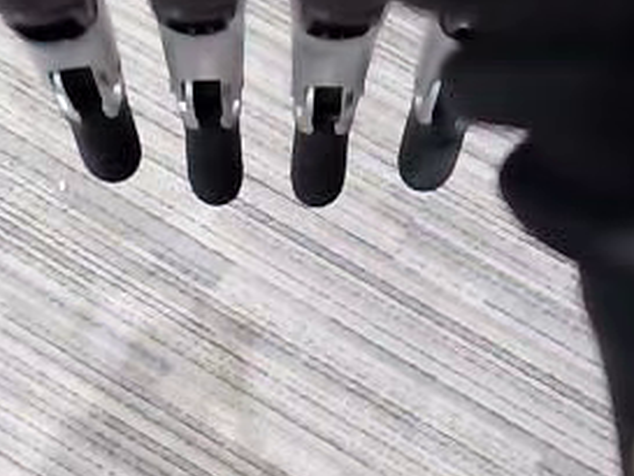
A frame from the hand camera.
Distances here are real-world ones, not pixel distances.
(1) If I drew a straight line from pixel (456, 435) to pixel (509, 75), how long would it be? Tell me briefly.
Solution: It's about 0.561 meters.
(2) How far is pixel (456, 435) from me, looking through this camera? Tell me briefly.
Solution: Pixel (456, 435) sits about 0.586 meters away.
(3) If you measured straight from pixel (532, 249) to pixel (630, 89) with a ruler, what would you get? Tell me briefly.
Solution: Best guess: 0.603 meters.
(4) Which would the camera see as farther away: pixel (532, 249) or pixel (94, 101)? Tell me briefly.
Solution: pixel (532, 249)
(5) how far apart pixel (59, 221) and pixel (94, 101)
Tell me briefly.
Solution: They're about 0.500 meters apart.
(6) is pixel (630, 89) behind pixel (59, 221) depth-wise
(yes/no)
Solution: no
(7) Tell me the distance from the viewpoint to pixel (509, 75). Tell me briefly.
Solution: 0.065 meters.
